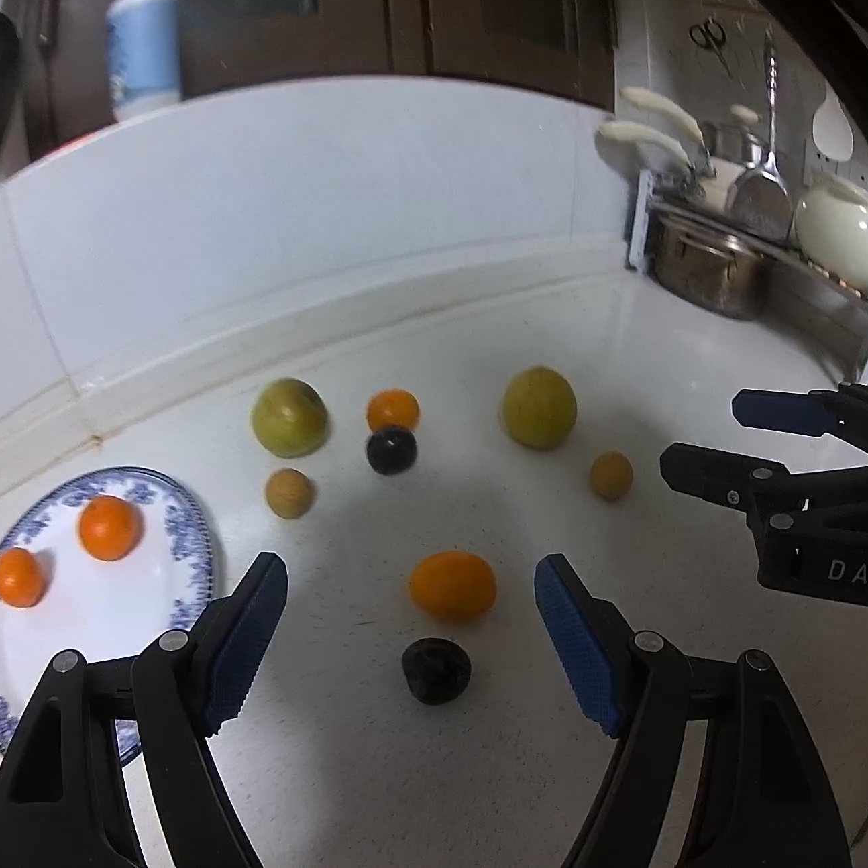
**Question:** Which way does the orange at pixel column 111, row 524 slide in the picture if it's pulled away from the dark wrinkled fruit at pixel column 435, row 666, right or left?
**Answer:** left

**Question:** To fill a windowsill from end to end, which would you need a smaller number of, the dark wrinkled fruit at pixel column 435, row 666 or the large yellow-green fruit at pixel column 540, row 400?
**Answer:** the large yellow-green fruit

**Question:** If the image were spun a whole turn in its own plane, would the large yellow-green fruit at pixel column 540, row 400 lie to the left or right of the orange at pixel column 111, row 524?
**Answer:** right

